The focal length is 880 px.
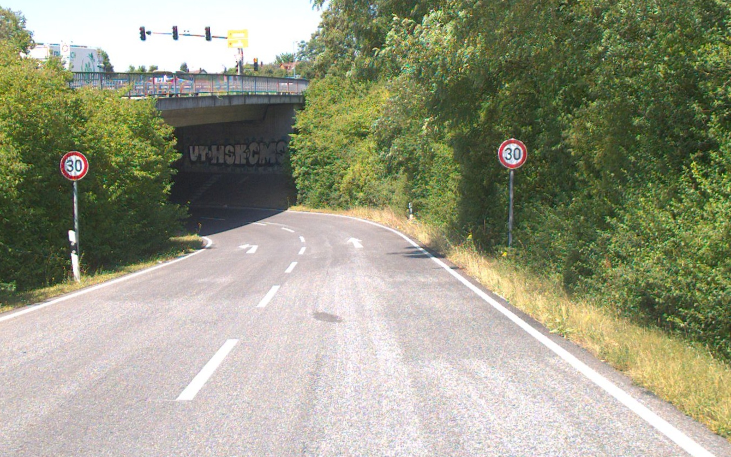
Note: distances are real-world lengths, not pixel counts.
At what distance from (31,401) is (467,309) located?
652 centimetres

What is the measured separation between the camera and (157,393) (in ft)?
23.0

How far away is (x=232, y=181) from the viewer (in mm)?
59118

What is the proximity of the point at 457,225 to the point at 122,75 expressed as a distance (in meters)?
15.3

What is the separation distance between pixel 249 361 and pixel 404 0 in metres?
13.1

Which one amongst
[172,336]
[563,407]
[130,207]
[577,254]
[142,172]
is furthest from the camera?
[130,207]

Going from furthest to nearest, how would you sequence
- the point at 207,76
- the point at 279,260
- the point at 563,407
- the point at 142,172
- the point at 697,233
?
1. the point at 207,76
2. the point at 142,172
3. the point at 279,260
4. the point at 697,233
5. the point at 563,407

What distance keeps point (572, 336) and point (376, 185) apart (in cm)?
3420

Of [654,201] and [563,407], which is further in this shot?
[654,201]

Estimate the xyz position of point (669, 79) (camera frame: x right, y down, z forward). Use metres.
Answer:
(3.43, -1.61, 10.16)

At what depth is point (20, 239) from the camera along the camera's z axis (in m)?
17.6

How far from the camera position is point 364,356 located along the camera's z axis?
28.4 feet

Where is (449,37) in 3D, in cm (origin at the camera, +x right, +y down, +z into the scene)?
(148, -319, 1548)

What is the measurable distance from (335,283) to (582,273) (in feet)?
16.7

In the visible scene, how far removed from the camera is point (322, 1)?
66.8 ft

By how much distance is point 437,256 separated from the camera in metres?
21.2

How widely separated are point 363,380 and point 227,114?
46076 millimetres

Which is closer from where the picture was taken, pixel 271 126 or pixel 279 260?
pixel 279 260

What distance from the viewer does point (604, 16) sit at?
11.3 meters

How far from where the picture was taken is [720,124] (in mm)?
9266

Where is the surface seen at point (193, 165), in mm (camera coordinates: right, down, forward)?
(-12620, -4447, 64172)

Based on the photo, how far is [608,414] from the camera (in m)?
6.30

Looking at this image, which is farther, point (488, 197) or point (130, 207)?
point (130, 207)
